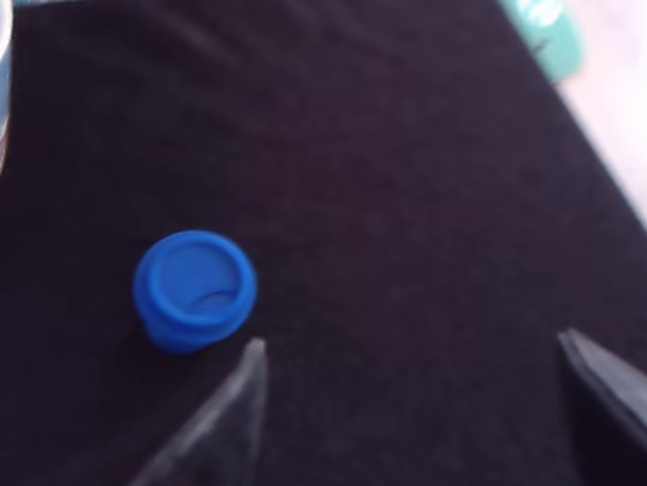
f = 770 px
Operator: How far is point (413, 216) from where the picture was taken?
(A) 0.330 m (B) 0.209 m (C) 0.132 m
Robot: A
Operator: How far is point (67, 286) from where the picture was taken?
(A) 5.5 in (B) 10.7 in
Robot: B
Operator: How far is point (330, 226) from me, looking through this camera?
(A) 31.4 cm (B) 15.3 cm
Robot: A
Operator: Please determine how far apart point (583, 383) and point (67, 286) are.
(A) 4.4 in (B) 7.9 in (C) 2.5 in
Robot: B
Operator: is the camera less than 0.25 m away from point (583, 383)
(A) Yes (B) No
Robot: A
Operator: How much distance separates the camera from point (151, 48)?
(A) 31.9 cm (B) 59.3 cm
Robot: A
